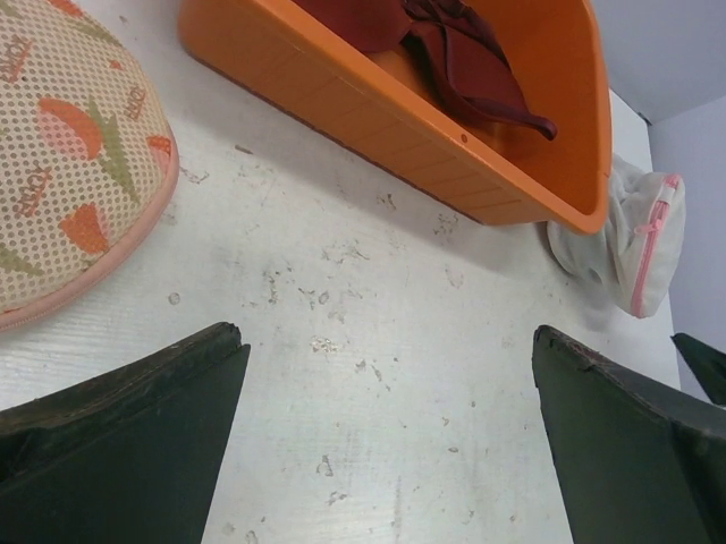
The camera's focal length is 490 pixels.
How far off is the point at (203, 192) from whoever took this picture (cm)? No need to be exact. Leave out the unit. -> 31
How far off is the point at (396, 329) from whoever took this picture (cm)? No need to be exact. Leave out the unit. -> 38
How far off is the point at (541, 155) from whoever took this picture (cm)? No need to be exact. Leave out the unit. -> 47
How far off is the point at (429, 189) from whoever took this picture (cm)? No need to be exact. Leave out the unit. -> 42
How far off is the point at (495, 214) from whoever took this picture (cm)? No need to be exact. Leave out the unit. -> 43
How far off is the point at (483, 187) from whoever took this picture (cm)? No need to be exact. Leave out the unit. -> 37
